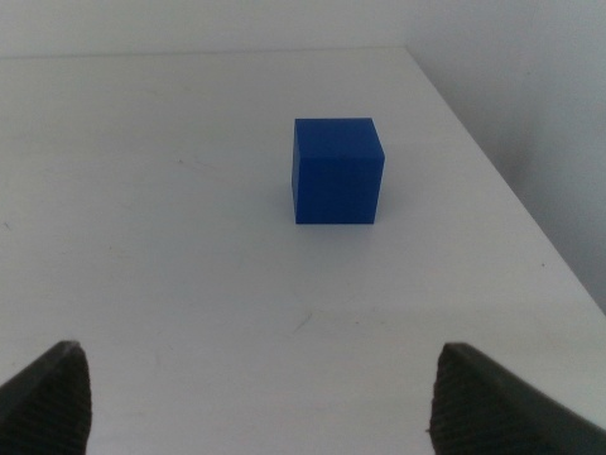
Prompt: width of the blue cube at column 337, row 171? Give it in inches.
Response: 2.1

